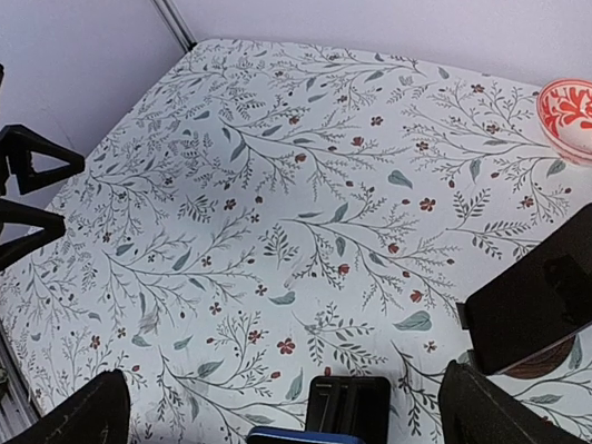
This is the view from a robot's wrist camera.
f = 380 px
Would a small rightward shift of the gripper, as seen by the wrist camera, take it toward or away from the phone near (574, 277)?
[A] toward [B] away from

[A] toward

In an unaltered print of this photo, which half, right or left, should you tell a friend to check for the phone?
[A] right [B] left

[A] right

